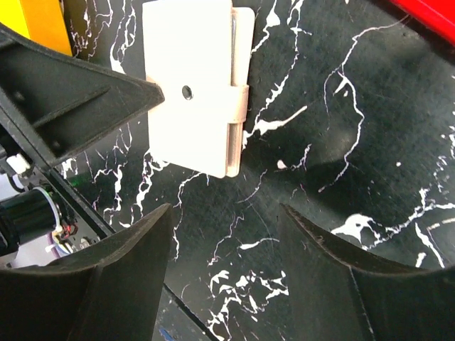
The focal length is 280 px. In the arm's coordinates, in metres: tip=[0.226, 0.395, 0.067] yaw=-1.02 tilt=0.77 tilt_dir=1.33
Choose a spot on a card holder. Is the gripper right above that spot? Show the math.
Card holder: at (197, 40)
Spot straight below the gripper: (266, 183)
Gap right in the image: about -0.035 m
Gap up in the image: about 0.087 m
Image right, in the arm's axes = (cos(yaw), sin(yaw)) = (cos(-1.02), sin(-1.02)) = (0.523, -0.852)
Image up, in the arm's axes = (-sin(yaw), cos(yaw)) = (0.852, 0.523)
Move = gap right * image right + gap up * image up = -0.035 * (0.523, -0.852) + 0.087 * (0.852, 0.523) = (0.056, 0.075) m
Target = tip + move = (0.226, 0.395) + (0.056, 0.075) = (0.282, 0.470) m
Length of the move = sqrt(0.056^2 + 0.075^2) = 0.094 m
Lined up (within 0.02 m)? 0.094 >= 0.02, so no
